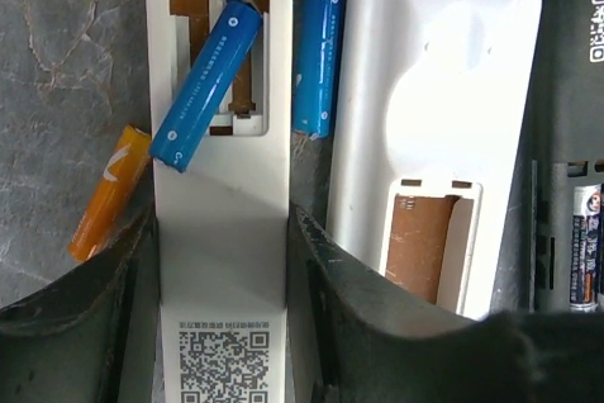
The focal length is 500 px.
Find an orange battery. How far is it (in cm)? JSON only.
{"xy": [110, 190], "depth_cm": 14.2}
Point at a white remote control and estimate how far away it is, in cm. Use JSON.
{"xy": [215, 268], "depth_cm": 13.3}
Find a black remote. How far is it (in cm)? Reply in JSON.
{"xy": [581, 103], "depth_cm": 13.3}
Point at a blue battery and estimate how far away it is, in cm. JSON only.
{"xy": [207, 84], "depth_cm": 11.8}
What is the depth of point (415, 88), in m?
0.124
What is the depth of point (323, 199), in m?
0.148
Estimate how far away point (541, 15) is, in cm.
13.2
